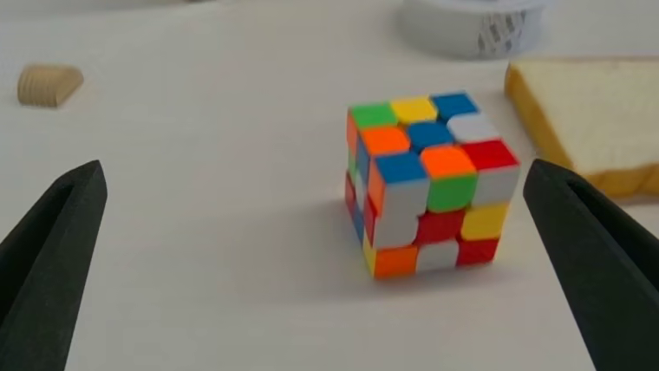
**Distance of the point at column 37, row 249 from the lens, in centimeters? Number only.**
8.9

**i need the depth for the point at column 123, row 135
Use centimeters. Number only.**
33.0

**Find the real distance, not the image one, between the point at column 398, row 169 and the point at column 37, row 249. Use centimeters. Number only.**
15.2

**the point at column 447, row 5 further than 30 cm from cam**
Yep

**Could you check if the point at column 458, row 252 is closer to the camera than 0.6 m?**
Yep

